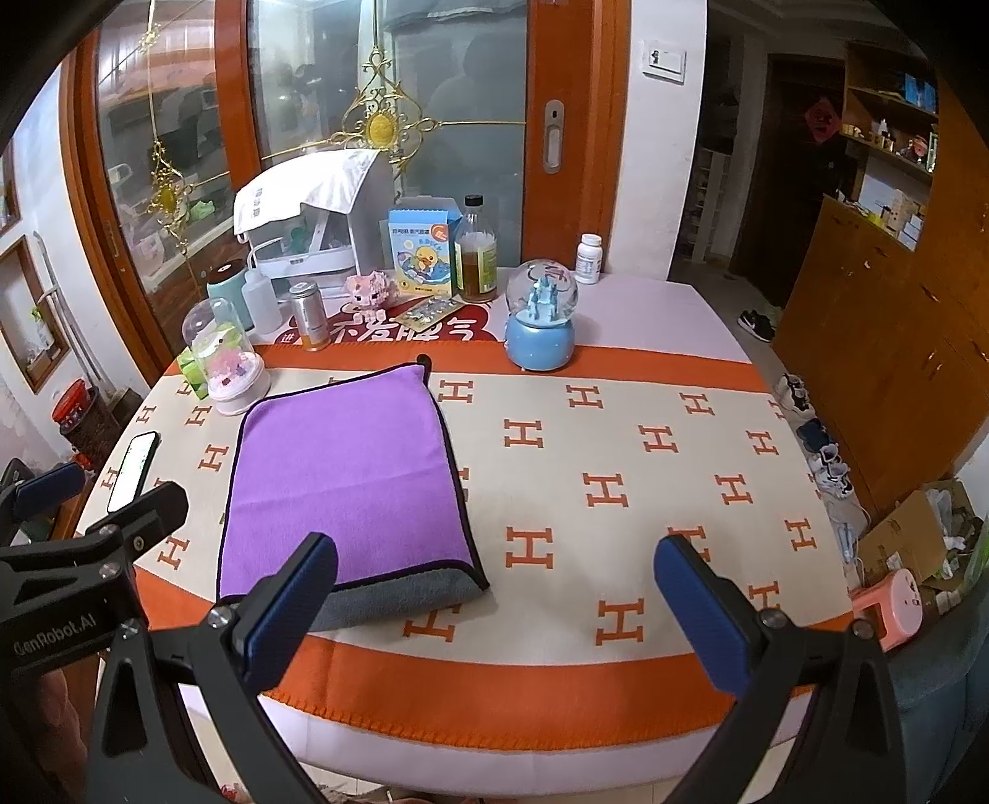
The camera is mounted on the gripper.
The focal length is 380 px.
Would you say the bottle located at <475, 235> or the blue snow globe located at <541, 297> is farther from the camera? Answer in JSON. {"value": "bottle"}
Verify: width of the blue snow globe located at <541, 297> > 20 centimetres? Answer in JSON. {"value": false}
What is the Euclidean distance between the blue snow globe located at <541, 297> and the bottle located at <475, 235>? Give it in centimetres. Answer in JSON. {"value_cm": 21.0}
